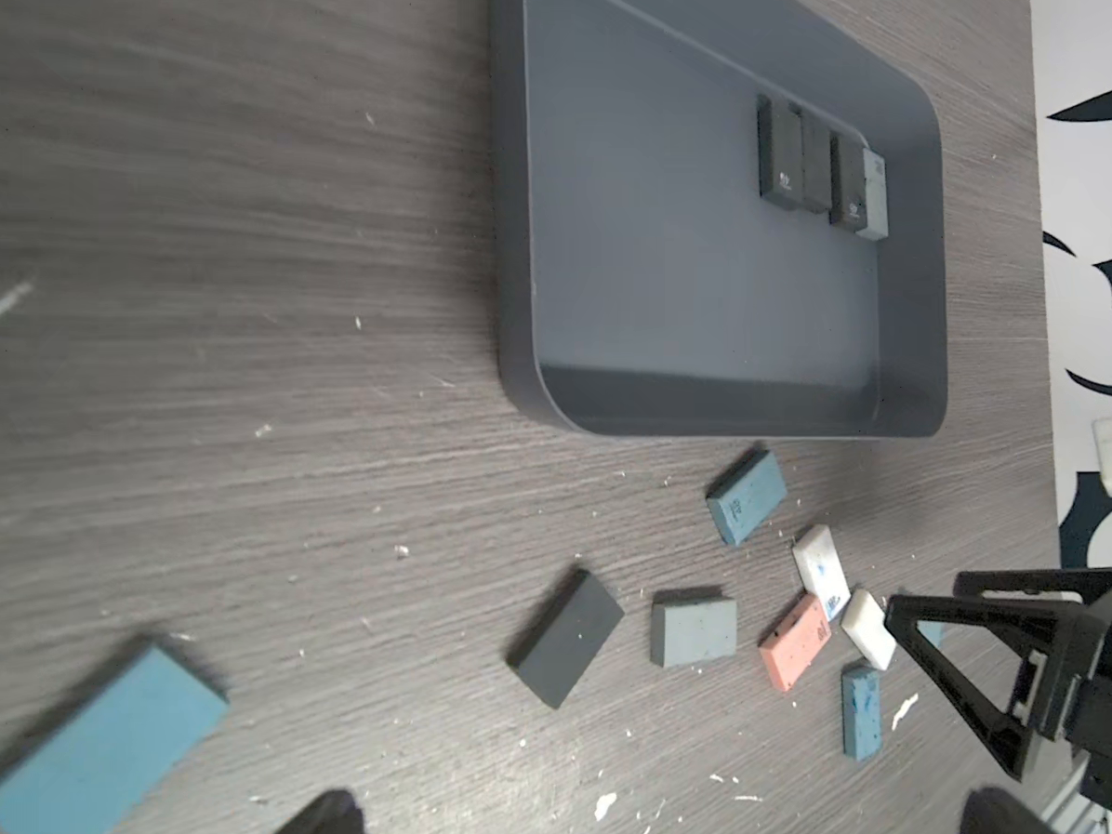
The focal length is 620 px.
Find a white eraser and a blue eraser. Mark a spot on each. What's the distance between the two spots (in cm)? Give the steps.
White eraser: pixel (816, 561), depth: about 34.0 cm
Blue eraser: pixel (86, 778), depth: about 15.4 cm
Offset in the image plane: about 23.3 cm
Depth offset = 34.0 - 15.4 = 18.6 cm
Total distance = sqrt(offset in the image plane^2 + depth offset^2) = sqrt(23.3^2 + 18.6^2) = 29.8 cm
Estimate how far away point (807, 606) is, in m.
0.338
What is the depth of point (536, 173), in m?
0.243
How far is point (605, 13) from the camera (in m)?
0.265
